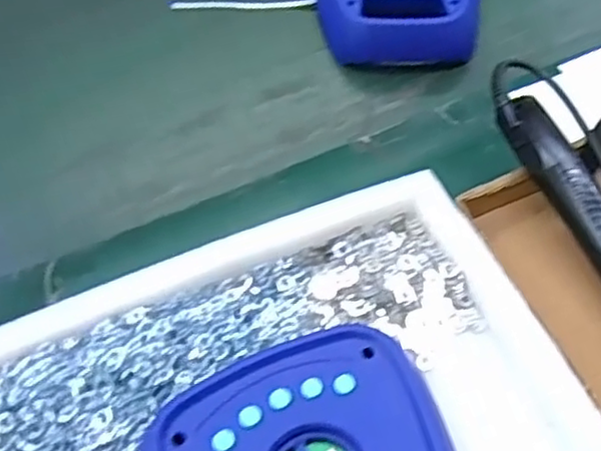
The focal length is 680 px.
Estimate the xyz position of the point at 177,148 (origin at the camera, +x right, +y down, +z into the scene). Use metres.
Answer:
(-0.098, -0.063, 0.598)

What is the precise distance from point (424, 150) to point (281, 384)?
0.253 m

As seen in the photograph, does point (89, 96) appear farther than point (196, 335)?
Yes

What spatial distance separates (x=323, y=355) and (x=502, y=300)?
129mm

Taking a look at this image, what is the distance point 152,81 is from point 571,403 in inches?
18.40

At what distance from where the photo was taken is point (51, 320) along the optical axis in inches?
18.27

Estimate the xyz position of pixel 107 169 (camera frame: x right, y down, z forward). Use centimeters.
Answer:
(-15.3, -4.5, 59.7)

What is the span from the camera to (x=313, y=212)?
0.504 metres

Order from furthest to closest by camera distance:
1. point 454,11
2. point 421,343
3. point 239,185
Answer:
point 454,11
point 239,185
point 421,343

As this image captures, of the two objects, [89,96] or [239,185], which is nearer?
[239,185]

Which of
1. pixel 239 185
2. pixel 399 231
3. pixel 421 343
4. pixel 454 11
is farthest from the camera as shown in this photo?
pixel 454 11

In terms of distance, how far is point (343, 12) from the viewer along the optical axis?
0.634 m

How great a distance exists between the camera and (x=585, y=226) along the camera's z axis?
18.42 inches

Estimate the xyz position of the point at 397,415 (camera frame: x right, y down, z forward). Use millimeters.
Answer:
(54, 106, 377)

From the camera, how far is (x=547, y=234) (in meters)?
0.505

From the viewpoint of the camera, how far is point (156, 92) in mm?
655

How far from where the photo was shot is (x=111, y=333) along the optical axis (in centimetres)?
44.9

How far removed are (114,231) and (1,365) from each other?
0.434 feet

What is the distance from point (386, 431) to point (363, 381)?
0.104ft

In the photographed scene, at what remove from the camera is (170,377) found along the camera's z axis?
43.2cm

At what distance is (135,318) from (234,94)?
0.261 metres

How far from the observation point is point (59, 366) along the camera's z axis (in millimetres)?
438

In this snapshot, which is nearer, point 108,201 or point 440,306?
point 440,306
